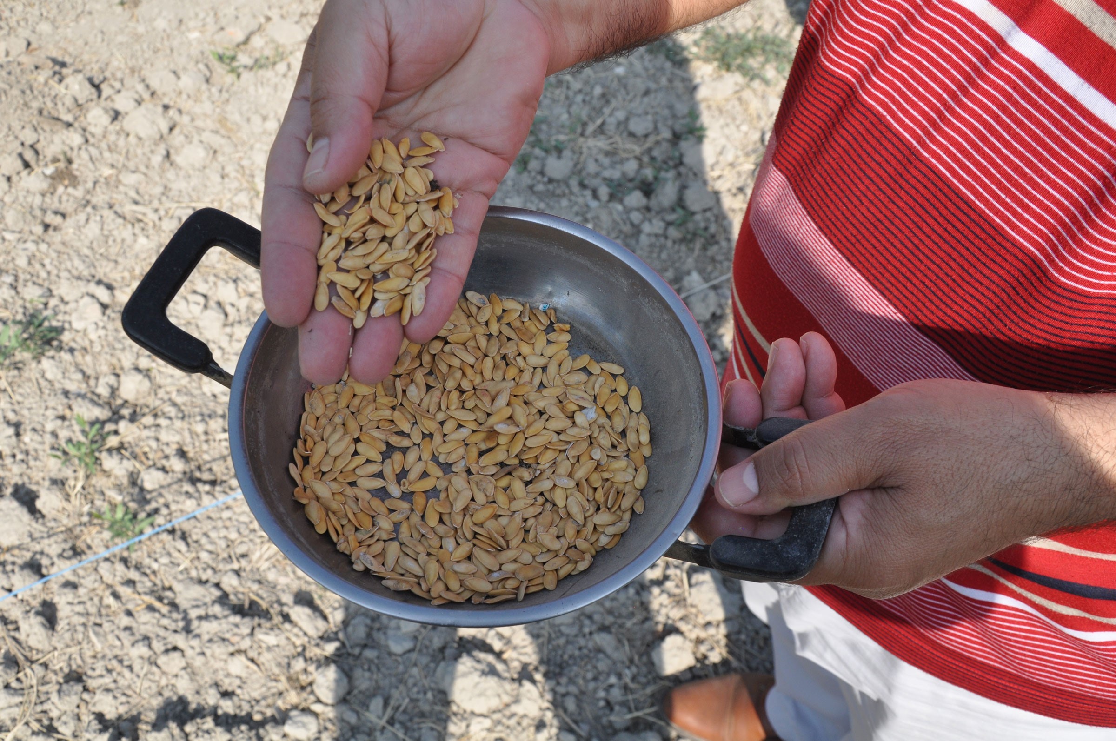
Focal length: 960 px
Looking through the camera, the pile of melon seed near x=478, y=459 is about 45.2 cm away.
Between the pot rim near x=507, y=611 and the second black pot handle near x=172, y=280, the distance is 19.4 cm.
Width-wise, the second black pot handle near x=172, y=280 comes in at 6.5 cm.
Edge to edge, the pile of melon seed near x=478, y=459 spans 14.1 cm.
